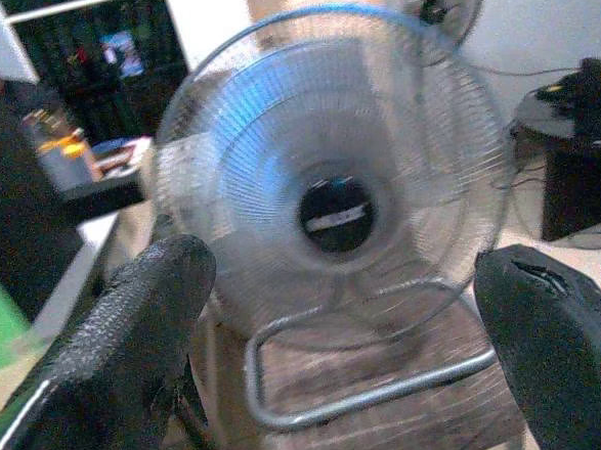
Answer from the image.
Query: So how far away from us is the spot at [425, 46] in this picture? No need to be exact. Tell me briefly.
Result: Estimated at 411 mm.
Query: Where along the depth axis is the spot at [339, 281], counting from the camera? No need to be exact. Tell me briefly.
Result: Maybe 510 mm.
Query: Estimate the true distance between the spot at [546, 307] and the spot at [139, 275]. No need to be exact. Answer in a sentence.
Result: It's about 72 mm.
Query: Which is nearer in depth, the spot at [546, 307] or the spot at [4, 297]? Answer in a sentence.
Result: That's the spot at [546, 307].
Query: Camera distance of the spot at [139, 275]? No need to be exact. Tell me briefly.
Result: Roughly 75 mm from the viewpoint.
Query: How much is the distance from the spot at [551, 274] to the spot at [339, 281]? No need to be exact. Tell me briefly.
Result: Looks like 436 mm.
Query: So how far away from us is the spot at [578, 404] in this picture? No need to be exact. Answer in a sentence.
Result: Its depth is about 65 mm.
